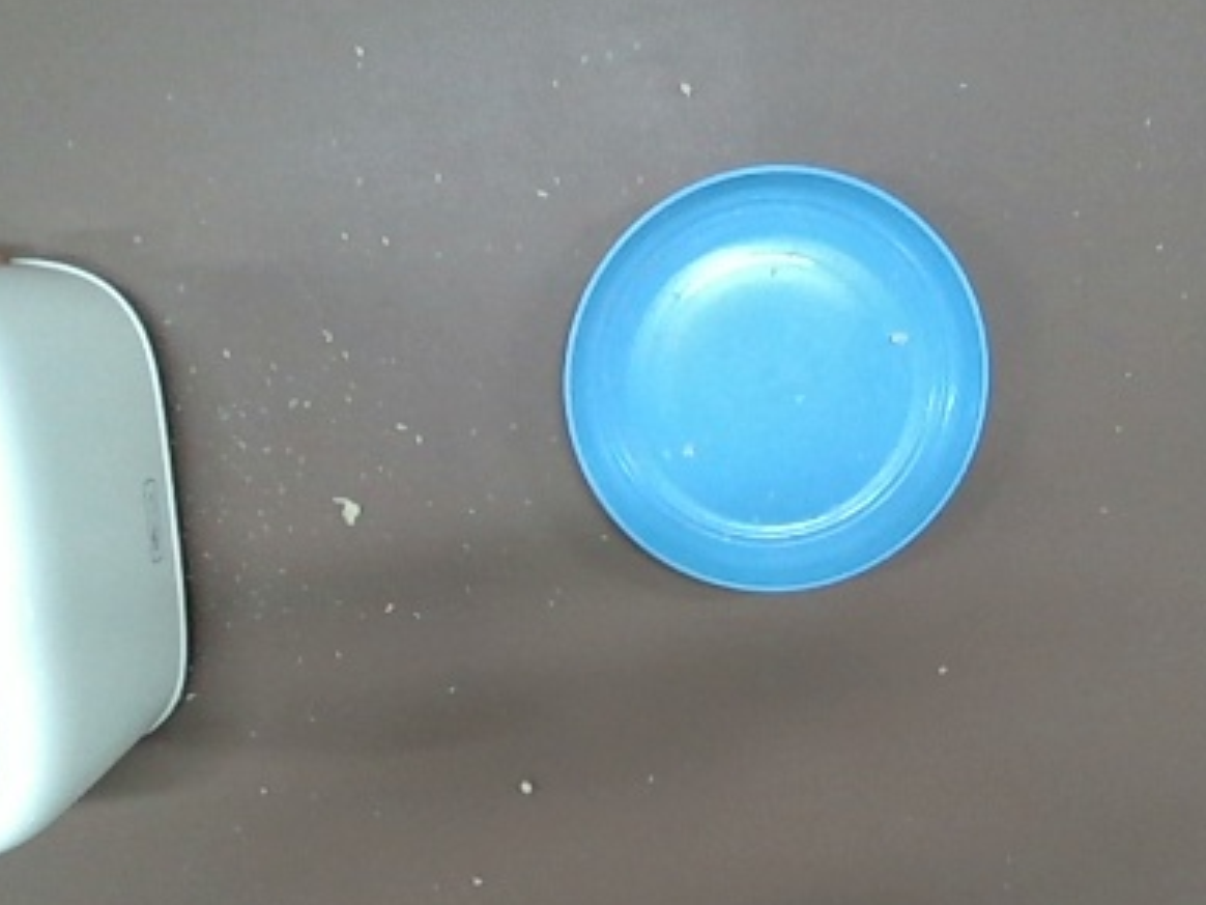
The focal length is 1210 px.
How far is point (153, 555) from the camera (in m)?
0.541
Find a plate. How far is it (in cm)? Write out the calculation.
Position in the image: (778, 349)
Edges: (777, 166), (777, 589)
Size in the image = 589 - 166 = 423 px
Real size ~ 19.7 cm
Depth = focal length * real size / size in the image = 1210 * 19.7 / 423 = 56.4 cm
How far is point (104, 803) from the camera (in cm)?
60.9
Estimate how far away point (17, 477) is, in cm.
42.1
